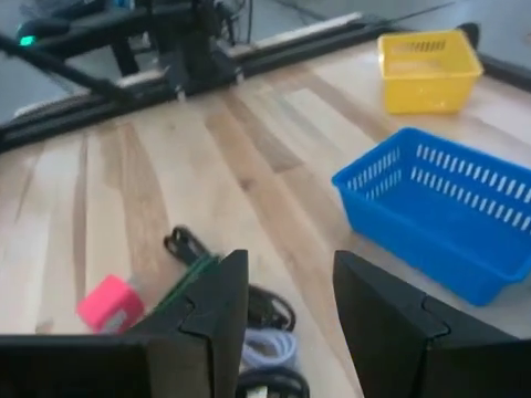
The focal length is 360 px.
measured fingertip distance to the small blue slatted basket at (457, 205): 11.4 in
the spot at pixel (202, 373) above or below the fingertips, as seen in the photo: below
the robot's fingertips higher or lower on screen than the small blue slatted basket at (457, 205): lower
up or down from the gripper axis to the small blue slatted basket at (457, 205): down
